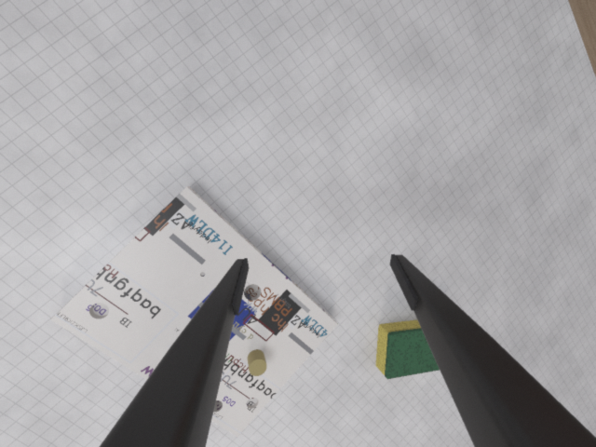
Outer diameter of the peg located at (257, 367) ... 1.8 centimetres
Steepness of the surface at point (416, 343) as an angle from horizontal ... 0 deg
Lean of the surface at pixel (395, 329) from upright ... 2 deg
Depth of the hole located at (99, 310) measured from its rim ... 0.6 centimetres
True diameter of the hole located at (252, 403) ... 1.3 centimetres
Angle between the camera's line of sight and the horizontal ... 73 deg
